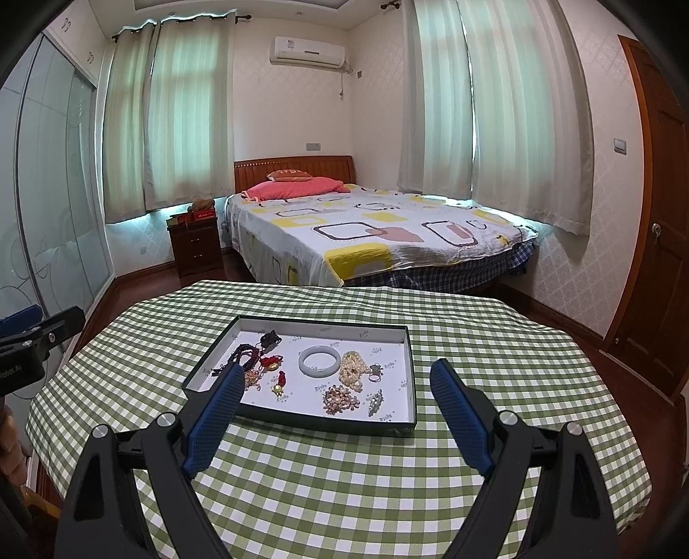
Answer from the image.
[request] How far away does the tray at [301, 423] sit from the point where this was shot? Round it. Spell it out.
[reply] thirty-one centimetres
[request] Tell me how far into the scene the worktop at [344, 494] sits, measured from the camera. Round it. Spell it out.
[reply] twenty-three centimetres
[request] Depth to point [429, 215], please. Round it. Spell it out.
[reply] one hundred thirty-two centimetres
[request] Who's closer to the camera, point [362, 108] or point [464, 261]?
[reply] point [464, 261]
